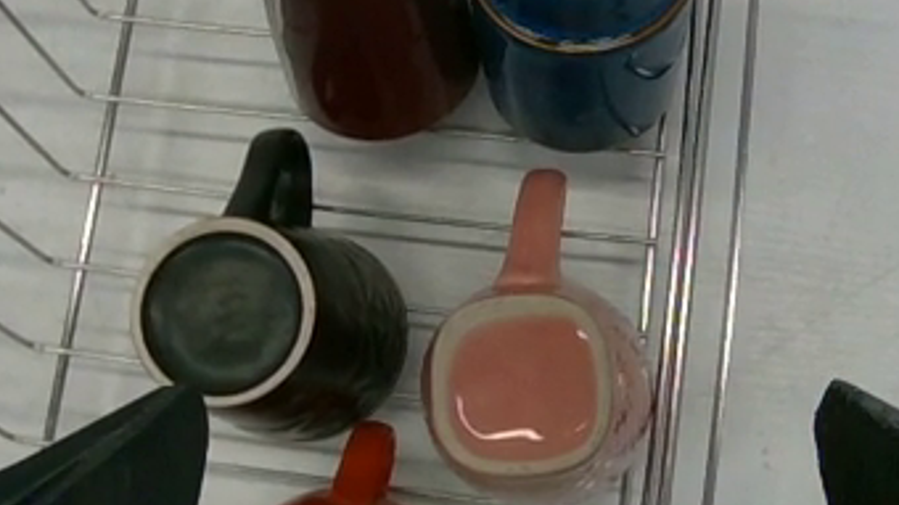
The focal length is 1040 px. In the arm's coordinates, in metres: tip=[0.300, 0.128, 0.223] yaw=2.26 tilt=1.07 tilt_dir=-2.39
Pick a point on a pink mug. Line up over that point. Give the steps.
Pink mug: at (535, 384)
Going straight down, the gripper lands at: (554, 409)
Offset right in the image ≈ -0.004 m
Offset up in the image ≈ 0.006 m
Image right, in the arm's axes = (cos(yaw), sin(yaw)) = (cos(2.26), sin(2.26)) = (-0.636, 0.772)
Image up, in the arm's axes = (-sin(yaw), cos(yaw)) = (-0.772, -0.636)
Move = offset right · image right + offset up · image up = -0.004 · (-0.636, 0.772) + 0.006 · (-0.772, -0.636) = (-0.002, -0.007) m
Target = tip + move = (0.300, 0.128) + (-0.002, -0.007) = (0.298, 0.121) m
Length of the move = √((-0.002)² + (-0.007)²) = 0.007 m
Lined up before moving (within 0.02 m)? 0.007 < 0.02, so yes
